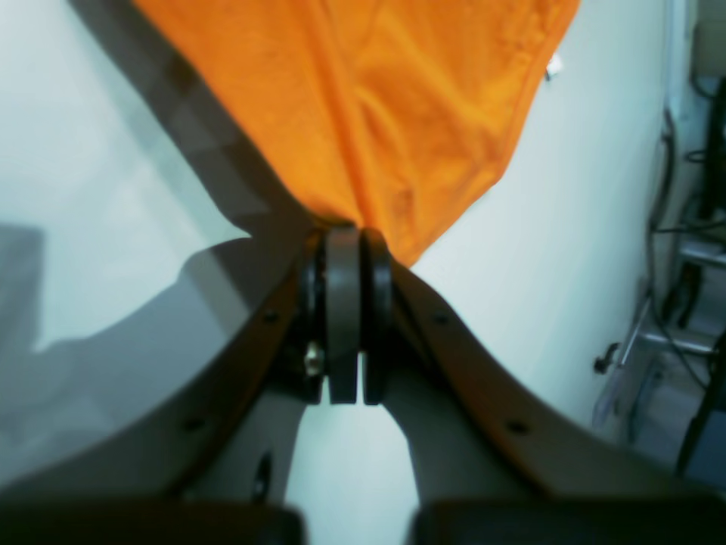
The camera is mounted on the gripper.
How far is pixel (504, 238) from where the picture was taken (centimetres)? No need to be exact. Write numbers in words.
twenty-nine centimetres
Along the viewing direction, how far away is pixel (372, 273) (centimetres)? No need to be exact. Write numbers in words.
nine centimetres
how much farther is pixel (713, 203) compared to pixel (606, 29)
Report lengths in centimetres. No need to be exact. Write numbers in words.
fifty-eight centimetres
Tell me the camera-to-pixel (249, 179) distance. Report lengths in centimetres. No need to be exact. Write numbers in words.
twelve centimetres
